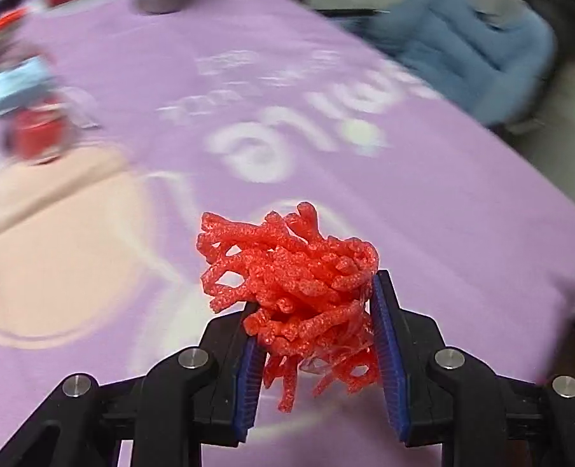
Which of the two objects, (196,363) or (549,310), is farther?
(549,310)

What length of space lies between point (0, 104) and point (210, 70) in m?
0.20

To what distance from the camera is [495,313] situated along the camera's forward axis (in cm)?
22.3

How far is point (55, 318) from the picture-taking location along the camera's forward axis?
0.19 meters

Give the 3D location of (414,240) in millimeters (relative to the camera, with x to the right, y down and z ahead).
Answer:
(84, 6, 253)

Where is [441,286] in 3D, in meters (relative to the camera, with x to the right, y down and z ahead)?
(0.096, 0.035, 0.234)

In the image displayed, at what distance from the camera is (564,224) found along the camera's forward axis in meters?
0.28

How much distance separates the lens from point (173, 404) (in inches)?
2.65

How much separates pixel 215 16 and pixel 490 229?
14.87 inches

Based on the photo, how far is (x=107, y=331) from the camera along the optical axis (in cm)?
19.1

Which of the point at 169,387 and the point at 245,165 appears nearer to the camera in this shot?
the point at 169,387

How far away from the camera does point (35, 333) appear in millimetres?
180

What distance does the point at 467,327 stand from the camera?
0.22 meters

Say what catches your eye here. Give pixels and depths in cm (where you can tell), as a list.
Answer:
- springy red foam net (290,280)
- table (385,186): 28.1 cm

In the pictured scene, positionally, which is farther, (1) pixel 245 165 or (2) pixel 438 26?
(2) pixel 438 26

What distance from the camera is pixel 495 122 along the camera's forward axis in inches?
25.12

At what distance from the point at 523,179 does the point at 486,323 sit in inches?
6.23

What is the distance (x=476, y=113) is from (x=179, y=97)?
62.7 centimetres
